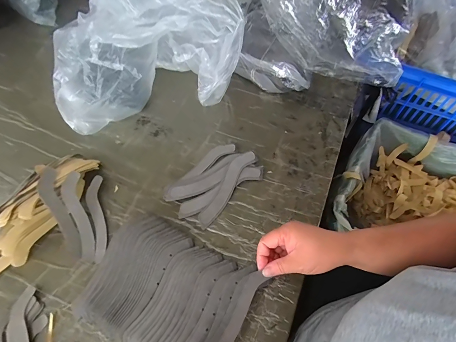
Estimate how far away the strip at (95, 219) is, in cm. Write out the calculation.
Opposite edges: (93, 178), (100, 261)
Physical size ≈ 13.5 cm
Apparent size = √((100 − 93)² + (261 − 178)²) = 83 px
Focal length ≈ 270 px
Depth = focal length × physical size ÷ apparent size = 270 × 13.5 ÷ 83 = 43.9 cm
